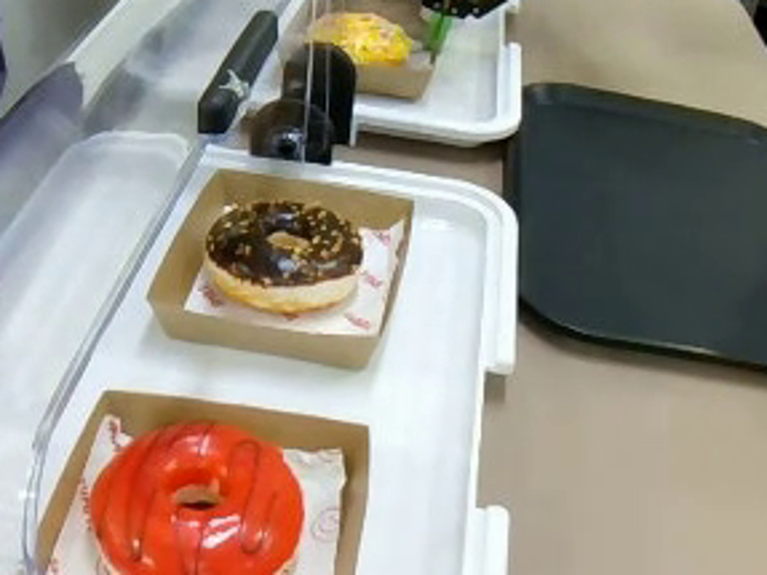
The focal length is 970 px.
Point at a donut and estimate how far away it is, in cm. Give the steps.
Position in the image: (199, 504)
Opposite edges: (97, 545), (298, 487)
Size in the image = √((298 - 97)² + (545 - 487)²) = 209 px
True size ≈ 9.2 cm
Depth = focal length · true size / size in the image = 970 · 9.2 / 209 = 42.7 cm
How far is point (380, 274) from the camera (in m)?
0.577
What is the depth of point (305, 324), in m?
0.541
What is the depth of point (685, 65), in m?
0.888
